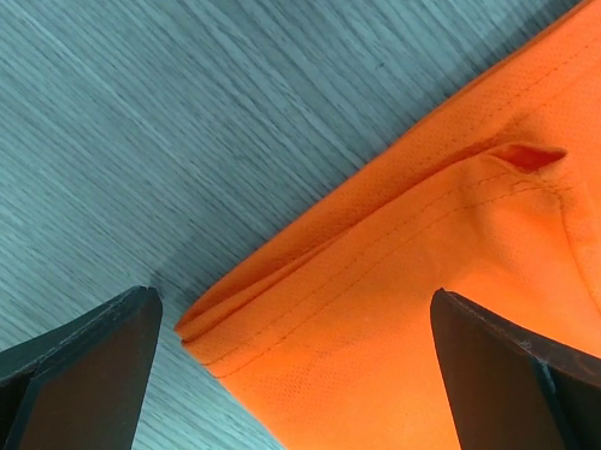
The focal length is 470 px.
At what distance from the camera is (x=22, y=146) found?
14.0cm

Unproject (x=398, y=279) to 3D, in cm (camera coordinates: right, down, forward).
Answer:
(3.3, 1.9, 16.1)

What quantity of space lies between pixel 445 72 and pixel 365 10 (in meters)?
0.030

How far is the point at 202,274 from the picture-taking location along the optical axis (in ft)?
0.506

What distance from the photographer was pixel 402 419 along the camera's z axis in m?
0.175

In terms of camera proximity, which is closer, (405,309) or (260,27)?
(260,27)

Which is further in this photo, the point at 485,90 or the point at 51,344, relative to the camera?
the point at 485,90

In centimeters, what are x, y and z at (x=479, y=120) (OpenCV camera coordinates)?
(5.5, -3.2, 14.6)

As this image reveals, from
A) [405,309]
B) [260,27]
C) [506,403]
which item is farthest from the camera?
[405,309]

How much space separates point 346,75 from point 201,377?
111 millimetres

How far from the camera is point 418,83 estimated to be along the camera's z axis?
0.144 meters

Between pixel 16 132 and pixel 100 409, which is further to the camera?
pixel 16 132

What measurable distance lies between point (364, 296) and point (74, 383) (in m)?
0.095

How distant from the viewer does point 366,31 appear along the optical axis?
139 millimetres

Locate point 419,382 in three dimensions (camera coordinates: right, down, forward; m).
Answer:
(0.044, 0.058, 0.171)

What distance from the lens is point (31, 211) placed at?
0.145 meters

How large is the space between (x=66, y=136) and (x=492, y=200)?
0.432 feet

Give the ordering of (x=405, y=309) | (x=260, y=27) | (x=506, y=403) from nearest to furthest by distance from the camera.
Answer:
(x=506, y=403) < (x=260, y=27) < (x=405, y=309)

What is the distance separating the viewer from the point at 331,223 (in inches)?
5.97

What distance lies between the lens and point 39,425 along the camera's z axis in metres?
0.080

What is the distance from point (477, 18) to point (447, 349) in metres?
0.098

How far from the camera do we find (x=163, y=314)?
157mm

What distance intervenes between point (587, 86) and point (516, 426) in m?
0.111
